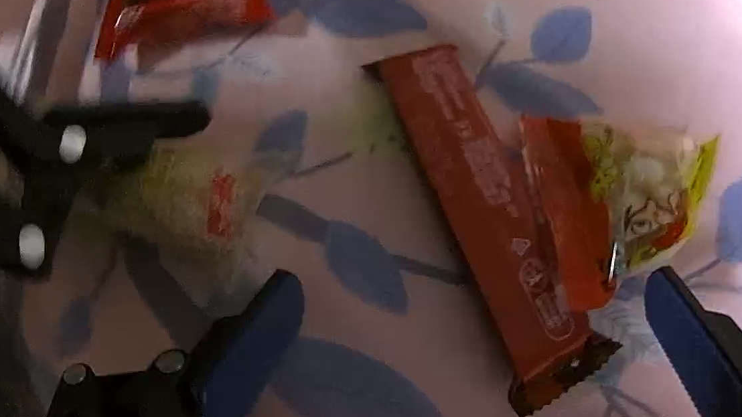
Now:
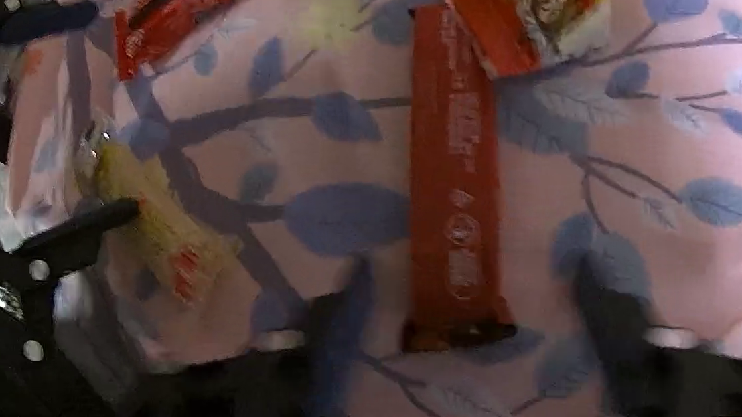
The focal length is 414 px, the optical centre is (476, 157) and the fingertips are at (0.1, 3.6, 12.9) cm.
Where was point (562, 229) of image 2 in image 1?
out of view
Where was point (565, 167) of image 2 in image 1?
[594, 399]
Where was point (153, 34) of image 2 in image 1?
[153, 23]
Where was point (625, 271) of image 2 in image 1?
out of view
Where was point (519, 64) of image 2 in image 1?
[591, 291]
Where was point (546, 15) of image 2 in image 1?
[633, 236]
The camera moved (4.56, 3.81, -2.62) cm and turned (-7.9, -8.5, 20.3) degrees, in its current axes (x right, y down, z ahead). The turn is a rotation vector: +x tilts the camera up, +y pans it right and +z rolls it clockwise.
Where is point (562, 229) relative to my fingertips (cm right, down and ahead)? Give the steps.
In image 1: out of view, so can't triangulate
Depth ~ 13.2 cm
Right of the camera = (x - centre x) * depth / focal length = (562 - 476) * 13.2 / 414 = 2.7 cm
Down from the camera = (y - centre y) * depth / focal length = (229 - 157) * 13.2 / 414 = 2.3 cm
From the fingertips = (right, down, depth) - fingertips = (2.7, 2.3, 13.2) - (0.1, 3.6, 12.9) = (2.6, -1.3, 0.3) cm
Between the fingers? maybe
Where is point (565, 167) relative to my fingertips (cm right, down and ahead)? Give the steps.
In image 1: (594, 399)
Lens distortion: too large to triangulate
Depth ~ 13.8 cm
Right of the camera = (x - centre x) * depth / focal length = (565 - 476) * 13.8 / 414 = 3.0 cm
Down from the camera = (y - centre y) * depth / focal length = (167 - 157) * 13.8 / 414 = 0.3 cm
From the fingertips = (right, down, depth) - fingertips = (3.0, 0.3, 13.8) - (0.1, 3.6, 12.9) = (2.9, -3.3, 0.9) cm
Between the fingers? no
